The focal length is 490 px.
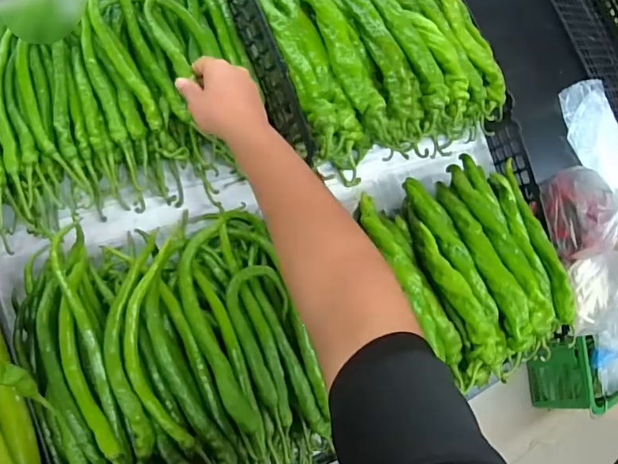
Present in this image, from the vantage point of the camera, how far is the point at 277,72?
0.594 metres

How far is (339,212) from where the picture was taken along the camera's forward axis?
1.324ft

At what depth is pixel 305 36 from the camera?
23.52 inches

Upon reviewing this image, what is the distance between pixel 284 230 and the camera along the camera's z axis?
41.3 cm

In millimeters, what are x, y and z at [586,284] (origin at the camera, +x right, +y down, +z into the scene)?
(531, 86, 796)

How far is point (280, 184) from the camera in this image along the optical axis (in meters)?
0.422

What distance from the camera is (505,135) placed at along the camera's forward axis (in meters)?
0.783

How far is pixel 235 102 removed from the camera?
47.3 cm

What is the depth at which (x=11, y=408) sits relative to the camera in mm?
399

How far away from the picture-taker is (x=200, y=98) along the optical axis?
0.496 metres
